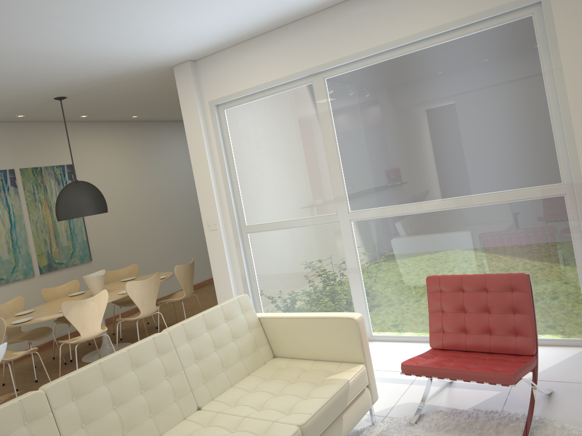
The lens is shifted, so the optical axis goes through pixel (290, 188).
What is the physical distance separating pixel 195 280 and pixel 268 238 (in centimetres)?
443

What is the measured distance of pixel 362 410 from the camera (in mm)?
3085

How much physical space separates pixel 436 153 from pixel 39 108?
16.7ft

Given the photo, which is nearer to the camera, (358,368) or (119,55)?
(358,368)

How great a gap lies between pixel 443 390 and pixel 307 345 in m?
1.05

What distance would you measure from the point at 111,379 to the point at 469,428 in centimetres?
210

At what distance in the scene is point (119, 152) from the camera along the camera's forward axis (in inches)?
331

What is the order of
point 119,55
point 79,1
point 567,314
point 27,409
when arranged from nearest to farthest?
1. point 27,409
2. point 79,1
3. point 567,314
4. point 119,55

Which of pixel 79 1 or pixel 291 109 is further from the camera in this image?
pixel 291 109

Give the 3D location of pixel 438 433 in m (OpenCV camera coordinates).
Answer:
(0.89, 1.48, 3.03)

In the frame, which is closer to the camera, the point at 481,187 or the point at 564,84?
the point at 564,84

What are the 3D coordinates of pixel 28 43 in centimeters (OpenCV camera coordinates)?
(-218, -120, 417)

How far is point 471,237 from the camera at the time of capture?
4.26m

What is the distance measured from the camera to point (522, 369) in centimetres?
290

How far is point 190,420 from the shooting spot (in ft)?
9.30

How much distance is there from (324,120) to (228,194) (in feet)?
4.71

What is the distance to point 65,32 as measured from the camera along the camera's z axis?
4073 mm

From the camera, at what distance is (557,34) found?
3.69 m

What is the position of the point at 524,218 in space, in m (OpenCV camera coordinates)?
(1.86, 0.24, 4.02)

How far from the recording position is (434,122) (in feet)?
14.2

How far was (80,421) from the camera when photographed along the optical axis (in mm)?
2442

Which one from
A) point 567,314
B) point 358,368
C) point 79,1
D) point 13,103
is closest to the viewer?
point 358,368

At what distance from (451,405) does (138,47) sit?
404cm
